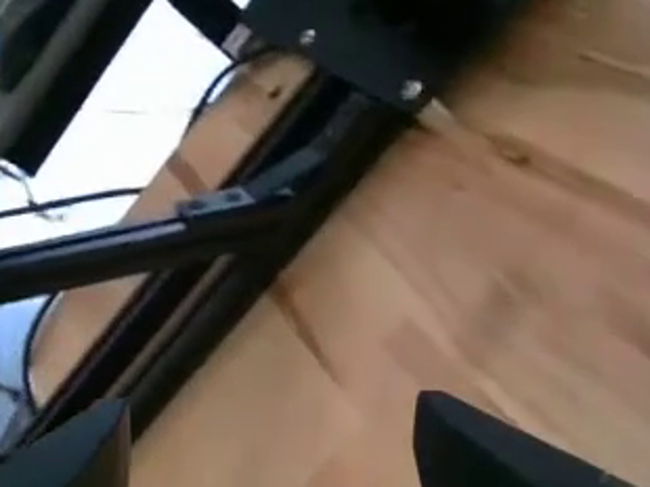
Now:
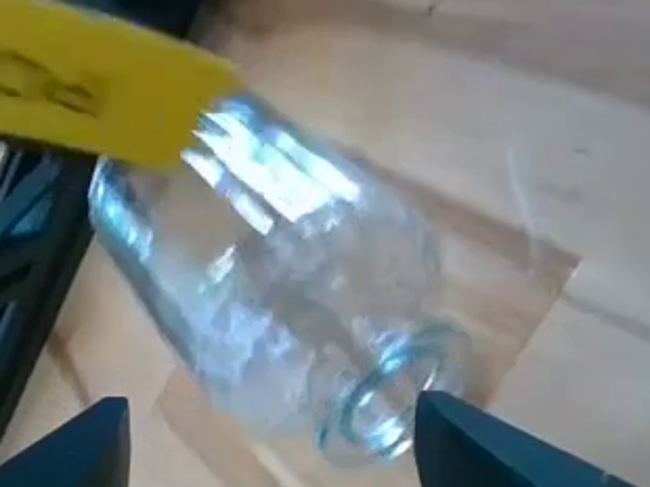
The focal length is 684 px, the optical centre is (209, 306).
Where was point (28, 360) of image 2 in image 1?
[249, 300]
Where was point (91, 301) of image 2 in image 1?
[321, 262]
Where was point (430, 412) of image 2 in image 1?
on the gripper
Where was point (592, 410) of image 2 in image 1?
out of view
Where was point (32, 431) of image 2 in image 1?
[240, 356]
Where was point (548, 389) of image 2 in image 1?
out of view
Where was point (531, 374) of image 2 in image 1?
out of view
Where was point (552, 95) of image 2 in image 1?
out of view
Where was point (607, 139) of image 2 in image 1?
out of view
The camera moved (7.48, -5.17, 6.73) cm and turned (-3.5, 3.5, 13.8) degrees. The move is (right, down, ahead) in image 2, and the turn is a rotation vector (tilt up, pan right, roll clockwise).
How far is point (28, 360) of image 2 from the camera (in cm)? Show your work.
Same point in image 1: (249, 300)
Lens distortion: small
Without the rotation = (249, 300) rotated by (3.5, -3.5, -13.8) degrees = (200, 254)
Disparity in x = 200 - 28 = 172 px
Pixels from centre = 200 - 209 = -9 px
Depth = (focal length * move right - pixels from centre * move ahead) / disparity = (684 * 7.48 - (-9) * 6.73) / 172 = (5116.32 - (-60.57)) / 172 = 5176.89 / 172 = 30.1 cm
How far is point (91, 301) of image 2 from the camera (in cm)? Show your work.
Same point in image 1: (321, 262)
Lens distortion: small
Without the rotation = (321, 262) rotated by (3.5, -3.5, -13.8) degrees = (261, 200)
Disparity in x = 261 - 91 = 170 px
Pixels from centre = 261 - 209 = 52 px
Depth = (focal length * move right - pixels from centre * move ahead) / disparity = (684 * 7.48 - 52 * 6.73) / 170 = (5116.32 - 349.96) / 170 = 4766.36 / 170 = 28.0 cm
